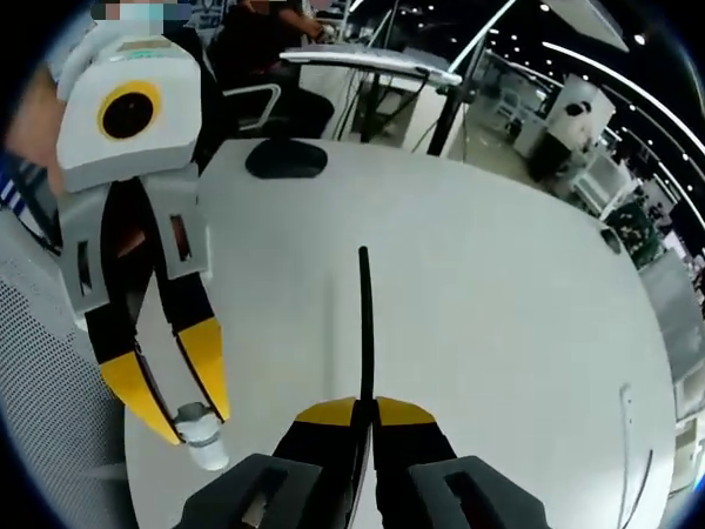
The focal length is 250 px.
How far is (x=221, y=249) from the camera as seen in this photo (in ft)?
0.660

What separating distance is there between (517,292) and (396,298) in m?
0.150

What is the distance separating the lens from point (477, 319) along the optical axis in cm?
20.2

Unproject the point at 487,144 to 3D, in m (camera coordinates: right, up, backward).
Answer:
(1.794, 1.651, -2.714)

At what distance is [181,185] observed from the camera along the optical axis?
0.101 metres

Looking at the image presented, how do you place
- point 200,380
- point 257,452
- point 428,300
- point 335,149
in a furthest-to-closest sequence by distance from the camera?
point 335,149 > point 428,300 > point 257,452 > point 200,380

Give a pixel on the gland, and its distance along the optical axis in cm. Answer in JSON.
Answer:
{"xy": [205, 441], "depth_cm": 7.3}

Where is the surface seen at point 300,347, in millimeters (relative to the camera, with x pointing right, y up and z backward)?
(-37, -57, -164)

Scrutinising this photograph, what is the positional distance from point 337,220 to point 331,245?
0.034m

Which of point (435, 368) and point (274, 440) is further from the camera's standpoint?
point (435, 368)

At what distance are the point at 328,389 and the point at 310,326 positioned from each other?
0.048m

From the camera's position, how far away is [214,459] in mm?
72

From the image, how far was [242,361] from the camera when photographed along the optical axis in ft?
0.491

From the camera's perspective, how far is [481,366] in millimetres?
174

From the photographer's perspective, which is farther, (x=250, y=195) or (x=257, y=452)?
(x=250, y=195)

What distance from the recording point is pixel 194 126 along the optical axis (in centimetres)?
8.4

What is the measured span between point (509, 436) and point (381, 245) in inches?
8.33

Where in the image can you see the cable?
(363,314)

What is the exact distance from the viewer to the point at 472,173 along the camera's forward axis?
382 mm
